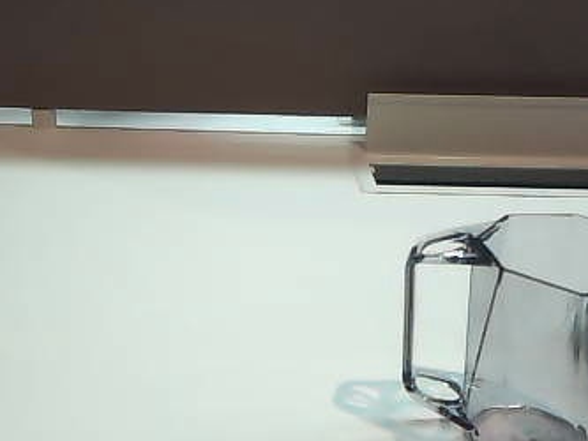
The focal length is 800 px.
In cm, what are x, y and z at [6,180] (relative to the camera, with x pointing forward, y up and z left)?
(65.9, 3.3, 24.0)

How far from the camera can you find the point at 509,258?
36.7 centimetres

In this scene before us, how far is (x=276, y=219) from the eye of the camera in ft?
2.000

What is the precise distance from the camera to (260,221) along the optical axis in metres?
0.605

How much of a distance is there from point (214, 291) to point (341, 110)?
0.332m

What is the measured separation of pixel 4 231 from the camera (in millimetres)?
569

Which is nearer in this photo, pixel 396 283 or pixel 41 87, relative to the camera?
pixel 396 283

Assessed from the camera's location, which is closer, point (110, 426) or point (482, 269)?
point (482, 269)

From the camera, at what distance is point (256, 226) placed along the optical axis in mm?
594

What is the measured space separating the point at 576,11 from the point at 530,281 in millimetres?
507

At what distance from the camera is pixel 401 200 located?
65.5cm

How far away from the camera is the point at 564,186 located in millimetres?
701

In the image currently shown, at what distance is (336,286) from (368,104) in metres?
0.285

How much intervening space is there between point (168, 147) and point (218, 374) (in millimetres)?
374

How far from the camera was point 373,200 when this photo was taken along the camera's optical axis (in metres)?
0.652

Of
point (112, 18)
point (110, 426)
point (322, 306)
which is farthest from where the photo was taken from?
point (112, 18)

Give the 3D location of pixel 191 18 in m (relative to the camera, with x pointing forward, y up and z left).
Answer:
(0.741, 0.186, 0.094)
